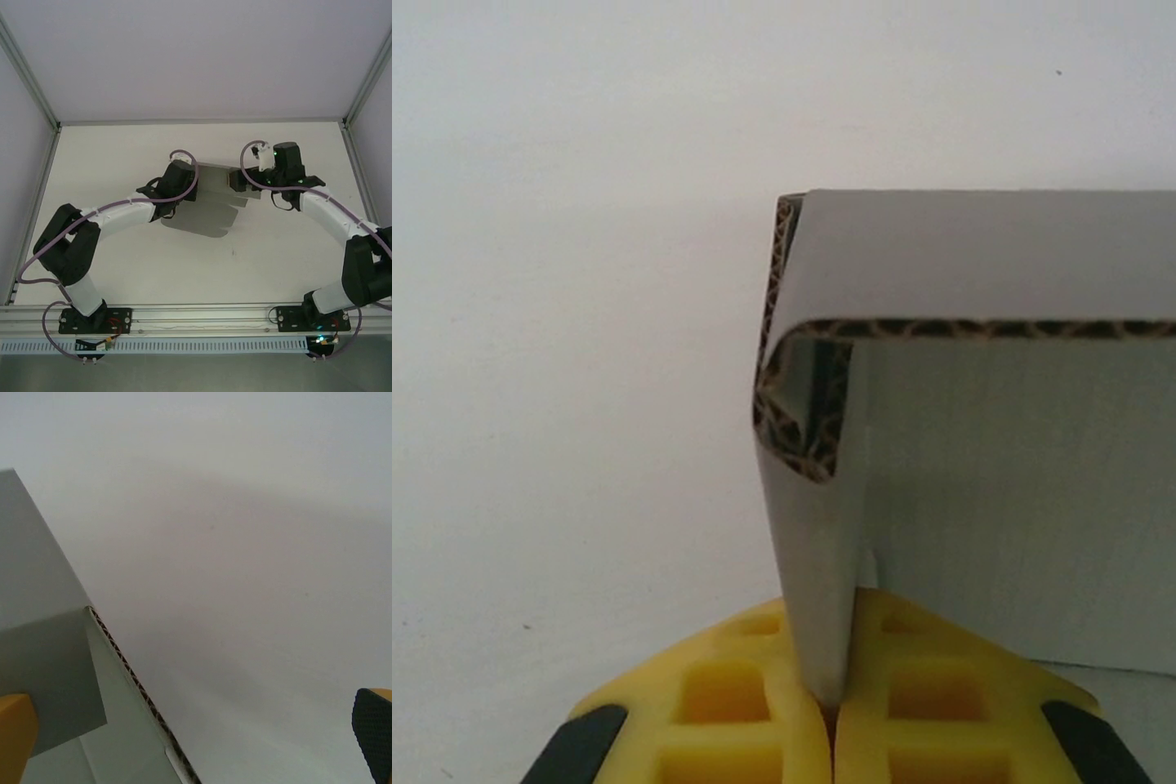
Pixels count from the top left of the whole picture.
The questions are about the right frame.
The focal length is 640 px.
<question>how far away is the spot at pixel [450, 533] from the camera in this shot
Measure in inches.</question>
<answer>8.1 inches</answer>
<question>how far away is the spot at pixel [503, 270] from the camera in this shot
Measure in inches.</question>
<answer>9.6 inches</answer>
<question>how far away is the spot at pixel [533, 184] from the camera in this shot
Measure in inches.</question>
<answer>10.3 inches</answer>
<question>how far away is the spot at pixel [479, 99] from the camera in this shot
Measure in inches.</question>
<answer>11.0 inches</answer>
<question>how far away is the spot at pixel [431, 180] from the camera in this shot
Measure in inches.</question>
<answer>10.3 inches</answer>
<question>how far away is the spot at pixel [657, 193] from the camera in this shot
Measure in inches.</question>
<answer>10.3 inches</answer>
